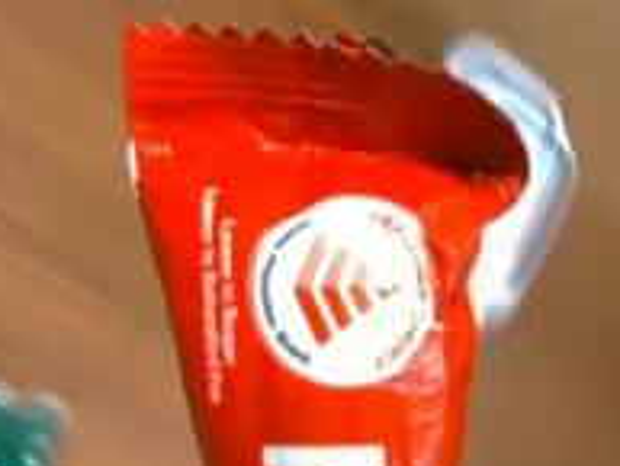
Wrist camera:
The z-distance from the camera to the surface at <117, 461> is 47 cm.
The glossy red foil sachet at <338, 351> is at a depth of 8 cm.
Of the surface at <525, 24> and the surface at <8, 454>, the one farther from the camera is the surface at <525, 24>.
Judging by eye, the surface at <390, 271> is 8 cm from the camera.
The surface at <550, 46> appears at a camera distance of 61 cm.
The depth at the surface at <171, 11> is 54 cm.
Looking through the camera, the surface at <284, 20> is about 58 cm away.
